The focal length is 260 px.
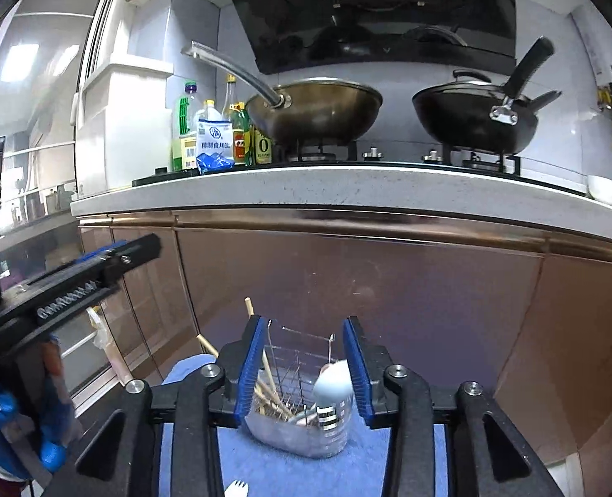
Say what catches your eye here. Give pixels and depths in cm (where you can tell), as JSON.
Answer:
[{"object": "white spork", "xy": [236, 494]}, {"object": "pale spoon", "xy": [333, 382], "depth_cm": 19.6}]

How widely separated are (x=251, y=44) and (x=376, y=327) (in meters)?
0.900

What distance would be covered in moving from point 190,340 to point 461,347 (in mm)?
505

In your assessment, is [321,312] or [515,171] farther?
[515,171]

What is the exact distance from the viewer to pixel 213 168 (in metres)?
0.610

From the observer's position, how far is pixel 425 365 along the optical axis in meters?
0.316

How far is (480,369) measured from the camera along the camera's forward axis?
28.8 centimetres

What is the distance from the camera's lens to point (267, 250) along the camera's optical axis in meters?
0.342

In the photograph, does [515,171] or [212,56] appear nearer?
[212,56]

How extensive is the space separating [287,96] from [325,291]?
34.7cm

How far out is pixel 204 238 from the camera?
14.75 inches

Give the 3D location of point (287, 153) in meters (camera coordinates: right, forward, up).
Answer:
(-0.062, 0.804, 0.313)

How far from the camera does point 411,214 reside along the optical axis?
26.3 cm

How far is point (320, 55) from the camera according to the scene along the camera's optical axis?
2.169ft

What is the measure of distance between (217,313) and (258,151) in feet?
1.864

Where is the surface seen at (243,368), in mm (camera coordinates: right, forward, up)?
(-23, 85, -44)

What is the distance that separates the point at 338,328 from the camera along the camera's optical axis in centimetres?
34.4

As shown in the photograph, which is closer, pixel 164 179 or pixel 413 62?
pixel 164 179
